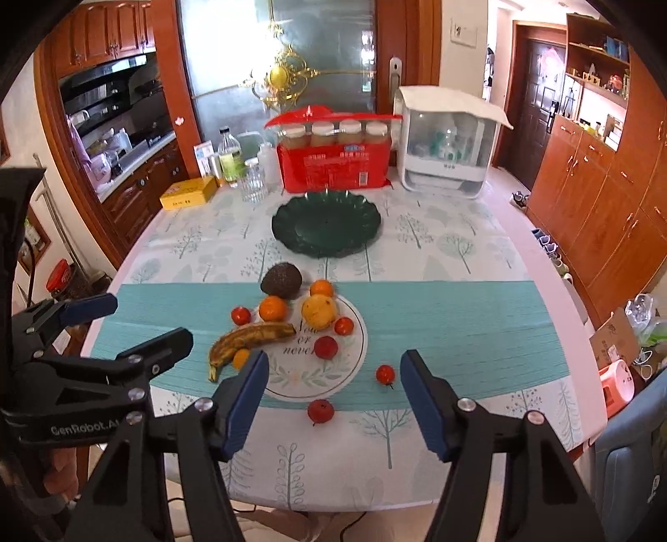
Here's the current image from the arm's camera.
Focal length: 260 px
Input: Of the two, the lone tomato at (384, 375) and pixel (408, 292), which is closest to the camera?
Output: lone tomato at (384, 375)
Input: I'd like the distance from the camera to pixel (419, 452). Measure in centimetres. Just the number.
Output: 27.2
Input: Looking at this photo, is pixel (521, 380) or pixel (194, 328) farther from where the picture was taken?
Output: pixel (194, 328)
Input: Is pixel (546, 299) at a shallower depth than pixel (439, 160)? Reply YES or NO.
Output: YES.
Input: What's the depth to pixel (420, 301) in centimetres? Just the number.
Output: 42.7
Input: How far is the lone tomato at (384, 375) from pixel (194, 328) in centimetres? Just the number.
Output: 33.2
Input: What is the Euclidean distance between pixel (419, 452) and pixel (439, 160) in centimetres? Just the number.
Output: 63.5
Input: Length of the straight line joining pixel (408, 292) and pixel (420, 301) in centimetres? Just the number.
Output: 2.8
